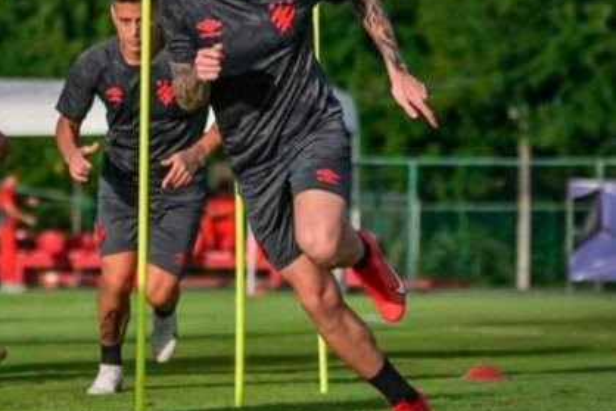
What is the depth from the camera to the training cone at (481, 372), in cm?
1360.9
